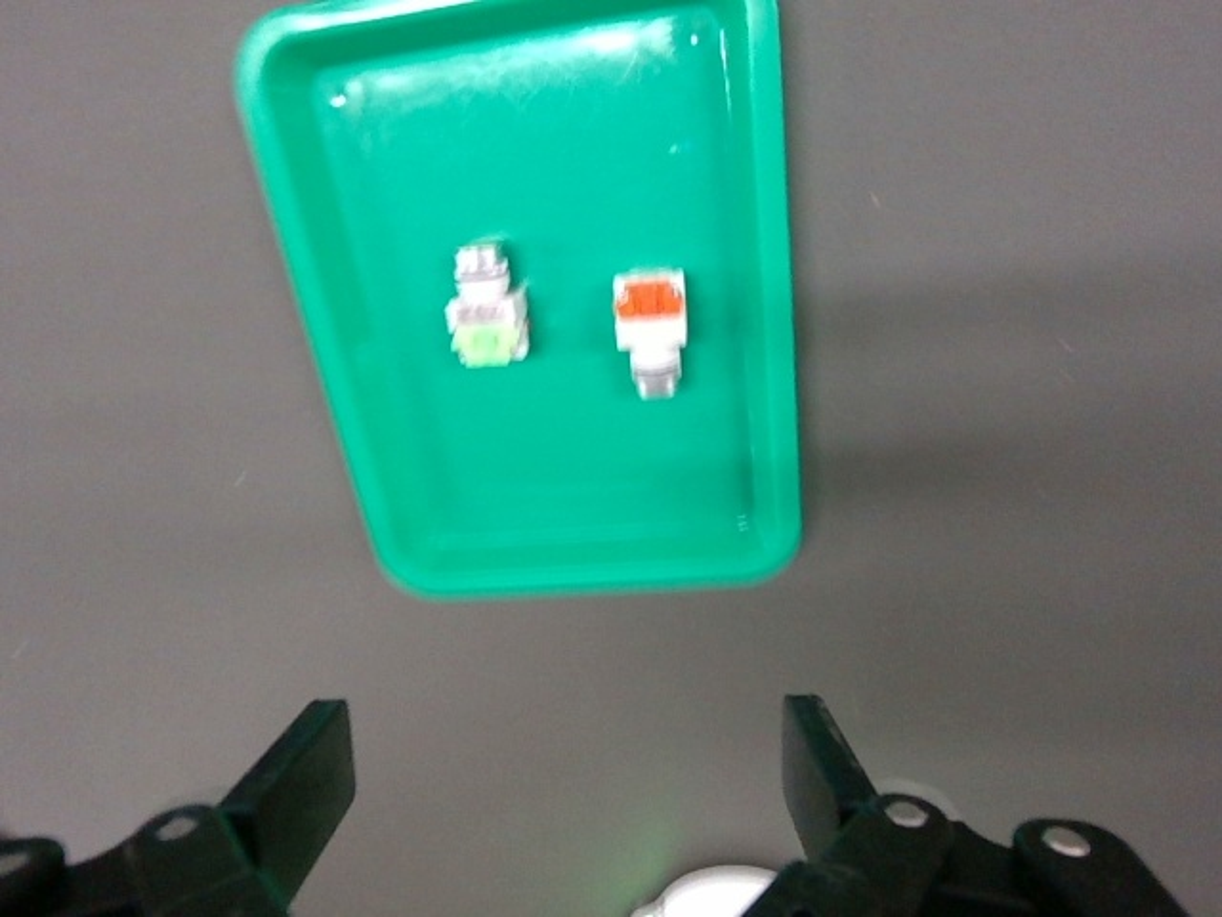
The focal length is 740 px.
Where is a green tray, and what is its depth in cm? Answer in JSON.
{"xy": [604, 134], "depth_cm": 37.8}
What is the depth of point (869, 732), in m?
0.52
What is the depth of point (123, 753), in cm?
61.9
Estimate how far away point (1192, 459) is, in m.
0.41
